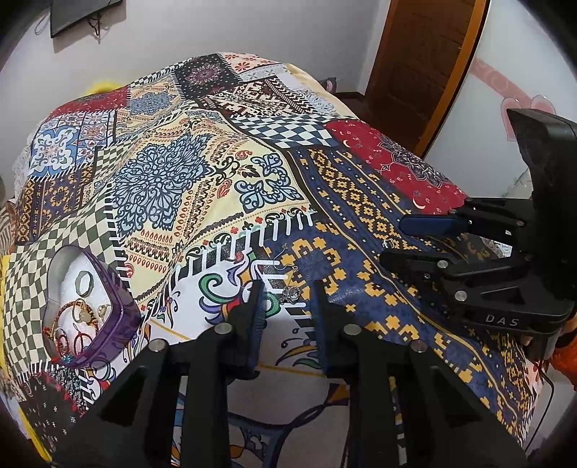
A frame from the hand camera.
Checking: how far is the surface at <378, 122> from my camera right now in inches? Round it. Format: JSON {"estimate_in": 65}
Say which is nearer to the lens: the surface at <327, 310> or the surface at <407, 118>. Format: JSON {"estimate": "surface at <327, 310>"}
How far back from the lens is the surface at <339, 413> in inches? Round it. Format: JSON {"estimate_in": 3}
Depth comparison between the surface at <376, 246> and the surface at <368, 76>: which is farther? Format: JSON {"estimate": "surface at <368, 76>"}
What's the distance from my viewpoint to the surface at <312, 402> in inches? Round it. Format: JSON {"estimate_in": 3}
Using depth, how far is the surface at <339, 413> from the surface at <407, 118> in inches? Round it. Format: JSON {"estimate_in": 75}
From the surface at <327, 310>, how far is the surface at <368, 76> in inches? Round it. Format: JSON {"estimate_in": 87}
